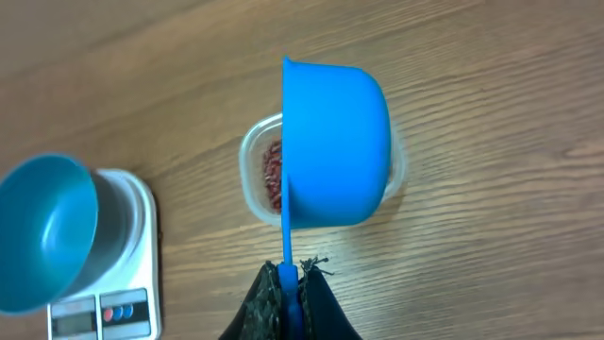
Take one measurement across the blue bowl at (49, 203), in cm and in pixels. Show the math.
Physical size ~ 16.2 cm
Edge pixels: (49, 155), (49, 301)
Apparent size = 301 - 155 = 146 px
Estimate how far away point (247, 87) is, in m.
0.43
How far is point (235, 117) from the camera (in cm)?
42.1
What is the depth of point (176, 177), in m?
0.42
